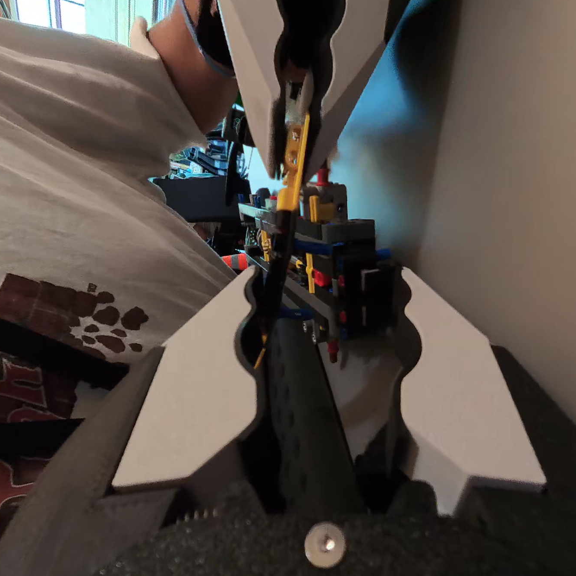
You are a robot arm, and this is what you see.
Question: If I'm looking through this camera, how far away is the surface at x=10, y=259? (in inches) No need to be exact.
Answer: approximately 10 in

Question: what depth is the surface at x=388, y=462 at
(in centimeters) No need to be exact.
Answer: approximately 15 cm

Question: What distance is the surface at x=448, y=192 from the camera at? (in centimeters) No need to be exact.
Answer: approximately 14 cm

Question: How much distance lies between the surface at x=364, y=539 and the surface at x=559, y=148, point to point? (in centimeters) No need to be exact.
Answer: approximately 11 cm

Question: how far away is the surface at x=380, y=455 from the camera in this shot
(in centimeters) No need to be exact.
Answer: approximately 16 cm

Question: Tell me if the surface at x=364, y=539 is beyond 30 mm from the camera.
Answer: yep

